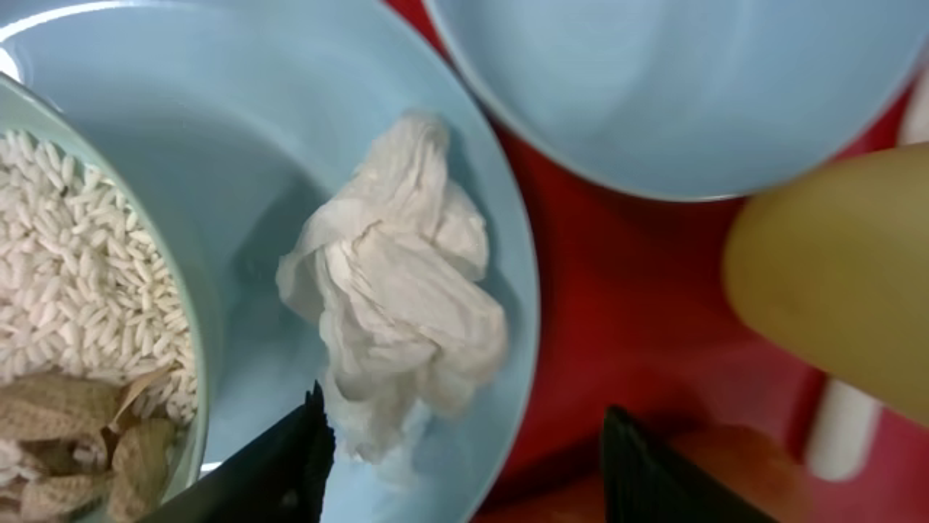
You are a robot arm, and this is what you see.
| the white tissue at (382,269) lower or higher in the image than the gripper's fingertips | Higher |
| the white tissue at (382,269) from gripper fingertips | 0.04 meters |
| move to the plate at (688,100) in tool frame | Right by 0.07 meters / up by 0.05 meters / forward by 0.08 meters |
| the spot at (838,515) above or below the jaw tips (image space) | Below |
